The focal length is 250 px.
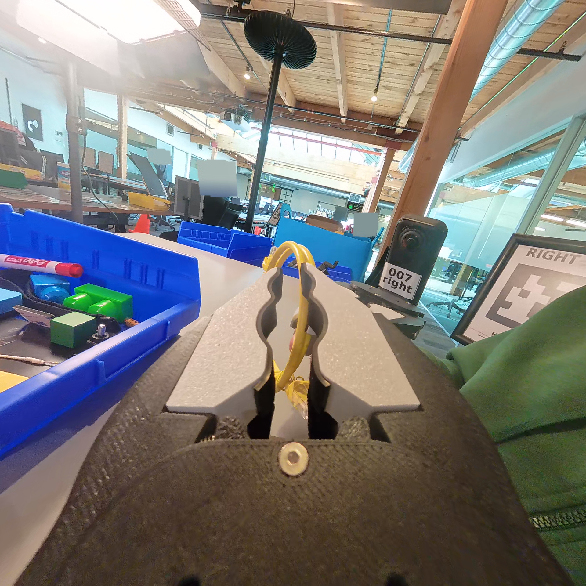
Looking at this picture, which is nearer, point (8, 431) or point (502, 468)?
point (502, 468)

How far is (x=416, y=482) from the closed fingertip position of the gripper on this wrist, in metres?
0.120

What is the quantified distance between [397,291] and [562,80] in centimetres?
399.4

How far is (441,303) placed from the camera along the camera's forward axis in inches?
157.62

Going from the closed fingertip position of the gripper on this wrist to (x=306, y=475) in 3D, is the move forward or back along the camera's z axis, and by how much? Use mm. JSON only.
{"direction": "back", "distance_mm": 104}

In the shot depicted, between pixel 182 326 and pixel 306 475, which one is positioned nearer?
pixel 306 475

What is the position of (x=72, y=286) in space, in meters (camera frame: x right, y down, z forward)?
(-0.298, -0.009, 0.331)

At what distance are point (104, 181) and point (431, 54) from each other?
5.153 metres

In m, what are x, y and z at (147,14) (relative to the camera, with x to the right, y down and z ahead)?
(-0.283, -0.540, 0.477)

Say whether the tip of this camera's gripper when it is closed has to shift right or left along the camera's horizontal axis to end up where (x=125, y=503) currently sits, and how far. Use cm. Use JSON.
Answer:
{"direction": "left", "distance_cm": 3.1}

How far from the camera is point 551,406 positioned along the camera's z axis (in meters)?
0.217

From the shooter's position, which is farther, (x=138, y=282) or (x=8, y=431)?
(x=138, y=282)

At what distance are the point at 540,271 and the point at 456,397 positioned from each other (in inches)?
28.52

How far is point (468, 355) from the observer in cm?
39.7

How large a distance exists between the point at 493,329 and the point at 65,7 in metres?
1.178

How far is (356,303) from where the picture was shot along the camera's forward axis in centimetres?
10.0

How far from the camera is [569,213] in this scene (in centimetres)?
286.9

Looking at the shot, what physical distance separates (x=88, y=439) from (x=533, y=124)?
4.261m

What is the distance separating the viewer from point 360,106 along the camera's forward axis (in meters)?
4.990

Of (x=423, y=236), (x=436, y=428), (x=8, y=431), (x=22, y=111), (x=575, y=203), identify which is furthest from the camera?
(x=22, y=111)

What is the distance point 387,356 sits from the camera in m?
0.078

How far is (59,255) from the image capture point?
0.327 metres

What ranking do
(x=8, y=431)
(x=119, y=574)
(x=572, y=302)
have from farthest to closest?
(x=572, y=302) → (x=8, y=431) → (x=119, y=574)

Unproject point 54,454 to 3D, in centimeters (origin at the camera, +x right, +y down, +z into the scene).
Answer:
(-15.6, 10.6, 16.1)

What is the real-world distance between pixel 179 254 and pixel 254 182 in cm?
143.9

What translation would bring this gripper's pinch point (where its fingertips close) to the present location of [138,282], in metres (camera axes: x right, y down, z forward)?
(-0.199, 0.003, 0.163)

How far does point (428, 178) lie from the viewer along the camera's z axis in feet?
5.068
